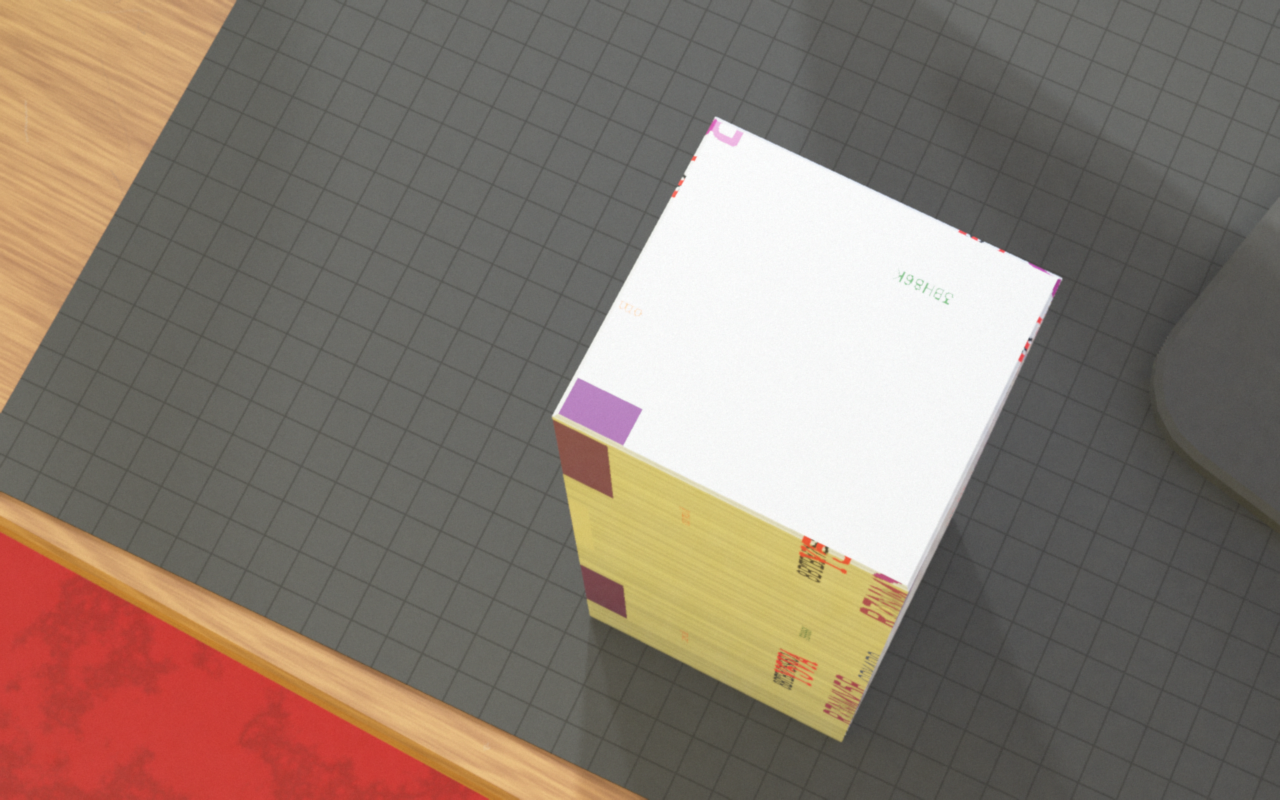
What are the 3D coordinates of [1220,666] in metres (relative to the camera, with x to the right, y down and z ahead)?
(0.151, 0.069, 0.610)

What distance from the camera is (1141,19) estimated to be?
66.2cm

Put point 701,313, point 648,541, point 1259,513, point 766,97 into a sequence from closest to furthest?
point 701,313, point 648,541, point 1259,513, point 766,97

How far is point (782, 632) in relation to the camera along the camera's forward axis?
1.686 ft

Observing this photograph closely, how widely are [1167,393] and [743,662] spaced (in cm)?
14.1

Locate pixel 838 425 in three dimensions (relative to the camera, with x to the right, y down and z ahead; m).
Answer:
(0.037, 0.005, 0.434)

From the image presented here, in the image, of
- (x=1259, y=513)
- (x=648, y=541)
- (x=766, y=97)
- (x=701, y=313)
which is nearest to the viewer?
(x=701, y=313)

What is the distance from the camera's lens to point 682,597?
1.748 ft

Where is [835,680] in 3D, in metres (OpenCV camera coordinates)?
(0.045, 0.064, 0.534)

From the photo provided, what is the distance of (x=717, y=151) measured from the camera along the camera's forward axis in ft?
1.477

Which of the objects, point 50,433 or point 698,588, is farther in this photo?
point 50,433

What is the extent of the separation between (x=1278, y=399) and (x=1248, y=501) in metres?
0.029

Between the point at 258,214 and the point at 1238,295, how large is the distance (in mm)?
268

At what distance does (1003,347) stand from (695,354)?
5.8cm

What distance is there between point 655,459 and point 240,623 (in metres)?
0.221

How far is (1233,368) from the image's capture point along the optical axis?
622mm

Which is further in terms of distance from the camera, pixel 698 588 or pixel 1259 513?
pixel 1259 513

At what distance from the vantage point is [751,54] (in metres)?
0.661

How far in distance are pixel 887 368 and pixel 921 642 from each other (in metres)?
0.191

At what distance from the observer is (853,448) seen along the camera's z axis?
0.433m

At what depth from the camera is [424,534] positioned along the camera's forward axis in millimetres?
623

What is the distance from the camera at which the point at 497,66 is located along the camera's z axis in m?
0.662
